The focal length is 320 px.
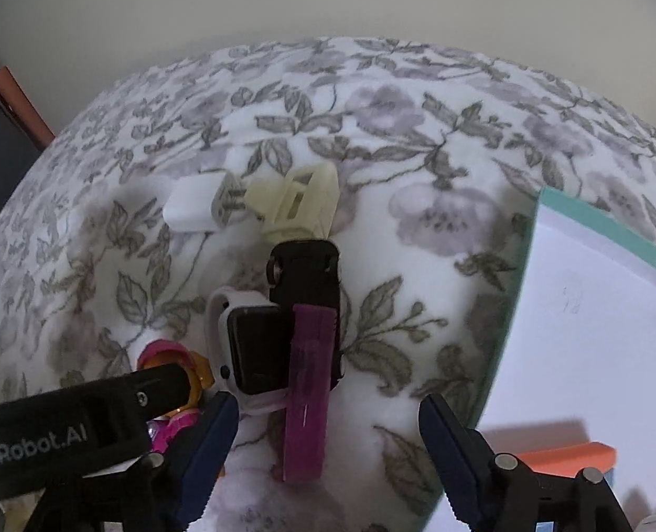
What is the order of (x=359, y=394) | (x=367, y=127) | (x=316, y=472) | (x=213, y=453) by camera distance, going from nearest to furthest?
(x=213, y=453) < (x=316, y=472) < (x=359, y=394) < (x=367, y=127)

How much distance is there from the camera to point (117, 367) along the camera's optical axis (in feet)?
0.567

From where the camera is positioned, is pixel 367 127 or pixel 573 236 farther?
pixel 367 127

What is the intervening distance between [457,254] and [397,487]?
126 mm

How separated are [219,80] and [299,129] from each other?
0.677 feet

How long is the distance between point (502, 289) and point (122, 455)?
0.595 ft

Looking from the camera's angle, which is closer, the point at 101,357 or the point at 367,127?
the point at 101,357

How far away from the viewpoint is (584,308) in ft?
0.457

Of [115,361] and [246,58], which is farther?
[246,58]

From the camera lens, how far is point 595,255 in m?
0.153

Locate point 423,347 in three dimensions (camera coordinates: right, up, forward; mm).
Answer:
(47, -39, 150)

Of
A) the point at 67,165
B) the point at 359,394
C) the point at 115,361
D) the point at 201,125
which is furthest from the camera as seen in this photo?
the point at 67,165

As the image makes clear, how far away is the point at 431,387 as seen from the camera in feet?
0.458

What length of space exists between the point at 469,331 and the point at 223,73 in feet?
1.402

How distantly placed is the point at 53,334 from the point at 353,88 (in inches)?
13.66

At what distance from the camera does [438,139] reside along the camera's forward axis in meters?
0.222

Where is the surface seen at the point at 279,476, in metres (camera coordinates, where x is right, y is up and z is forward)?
(-0.024, -0.099, 0.129)

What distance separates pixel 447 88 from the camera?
0.248 metres

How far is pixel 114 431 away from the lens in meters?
0.062

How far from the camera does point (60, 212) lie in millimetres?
295

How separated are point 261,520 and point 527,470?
0.414ft

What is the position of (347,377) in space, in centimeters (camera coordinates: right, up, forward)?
(1.0, -5.3, 14.9)

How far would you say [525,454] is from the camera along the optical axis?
10.0 centimetres
